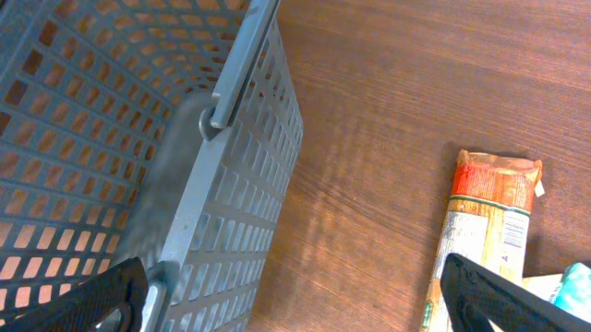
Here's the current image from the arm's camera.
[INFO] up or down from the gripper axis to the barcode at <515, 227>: Down.
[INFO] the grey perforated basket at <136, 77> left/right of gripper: Left.
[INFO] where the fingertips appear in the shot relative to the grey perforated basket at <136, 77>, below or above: Below.
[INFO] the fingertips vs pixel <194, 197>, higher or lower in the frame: Lower.
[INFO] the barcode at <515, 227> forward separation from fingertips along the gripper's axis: 20 cm.
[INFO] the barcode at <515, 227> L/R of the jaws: Right.
